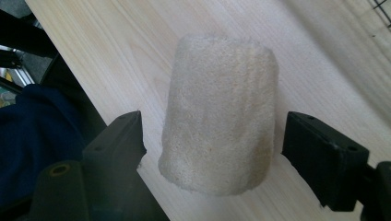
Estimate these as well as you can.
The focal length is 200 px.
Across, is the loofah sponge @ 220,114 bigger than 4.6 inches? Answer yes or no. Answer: No
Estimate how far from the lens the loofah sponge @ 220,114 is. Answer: 10 centimetres
